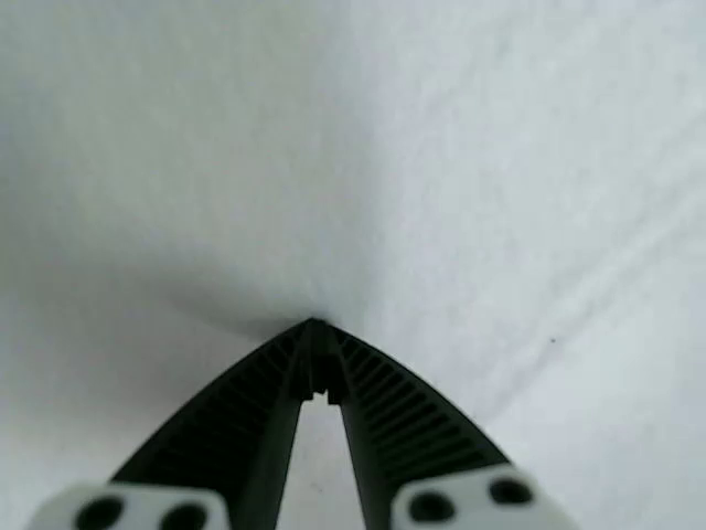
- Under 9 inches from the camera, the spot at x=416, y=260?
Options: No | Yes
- Yes
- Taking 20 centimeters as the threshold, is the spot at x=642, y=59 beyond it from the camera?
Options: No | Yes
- No
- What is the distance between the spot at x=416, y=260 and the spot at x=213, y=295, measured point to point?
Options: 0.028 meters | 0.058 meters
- 0.058 meters
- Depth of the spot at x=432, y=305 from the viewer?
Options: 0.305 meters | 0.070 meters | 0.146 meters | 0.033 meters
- 0.146 meters
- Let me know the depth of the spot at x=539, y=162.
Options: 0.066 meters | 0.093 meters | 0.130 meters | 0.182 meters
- 0.130 meters
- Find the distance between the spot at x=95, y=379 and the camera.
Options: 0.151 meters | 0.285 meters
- 0.151 meters
